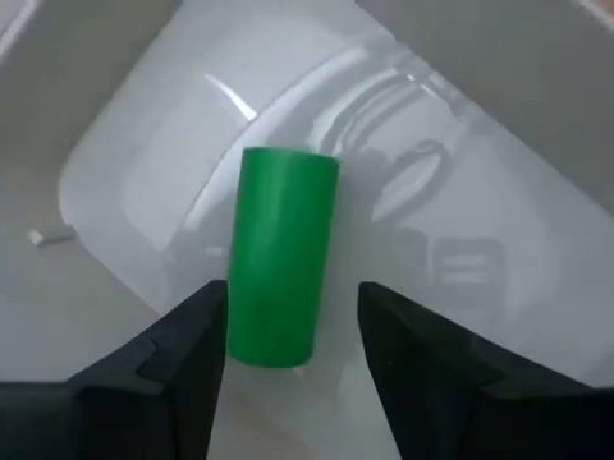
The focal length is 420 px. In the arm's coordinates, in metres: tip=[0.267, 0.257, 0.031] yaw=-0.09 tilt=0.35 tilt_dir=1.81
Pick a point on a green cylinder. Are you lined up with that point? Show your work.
Green cylinder: at (282, 256)
Spot straight below the gripper: (294, 299)
Gap right in the picture ≈ -0.003 m
Gap up in the picture ≈ 0.013 m
Picture right, in the arm's axes = (cos(yaw), sin(yaw)) = (cos(-0.09), sin(-0.09)) = (0.996, -0.090)
Picture up, in the arm's axes = (-sin(yaw), cos(yaw)) = (0.090, 0.996)
Move = gap right × picture right + gap up × picture up = -0.003 × (0.996, -0.090) + 0.013 × (0.090, 0.996) = (-0.002, 0.013) m
Goal = tip + move = (0.267, 0.257) + (-0.002, 0.013) = (0.265, 0.270) m
Distance to move = √((-0.002)² + 0.013²) = 0.013 m
Lined up (within 0.02 m)? 0.013 < 0.02, so yes
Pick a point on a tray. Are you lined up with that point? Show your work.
Tray: at (137, 219)
Spot straight below the gripper: (294, 299)
Gap right in the picture ≈ -0.057 m
Gap up in the picture ≈ 0.024 m
Picture right, in the arm's axes = (cos(yaw), sin(yaw)) = (cos(-0.09), sin(-0.09)) = (0.996, -0.090)
Picture up, in the arm's axes = (-sin(yaw), cos(yaw)) = (0.090, 0.996)
Move = gap right × picture right + gap up × picture up = -0.057 × (0.996, -0.090) + 0.024 × (0.090, 0.996) = (-0.055, 0.029) m
Goal = tip + move = (0.267, 0.257) + (-0.055, 0.029) = (0.212, 0.286) m
Distance to move = √((-0.055)² + 0.029²) = 0.062 m
Lined up (within 0.02 m)? 0.062 ≥ 0.02, so no
